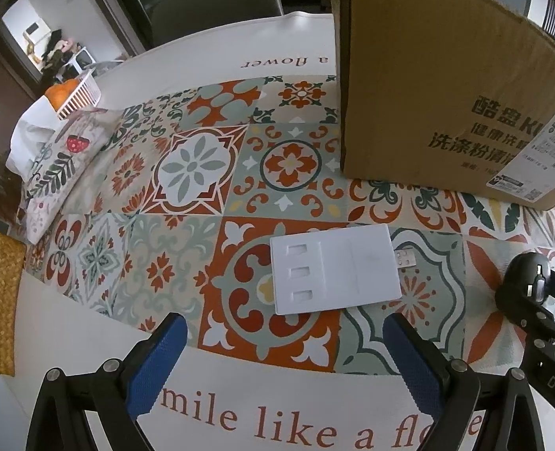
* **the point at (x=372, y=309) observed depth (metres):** 0.14
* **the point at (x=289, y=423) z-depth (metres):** 0.12
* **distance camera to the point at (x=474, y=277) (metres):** 0.13
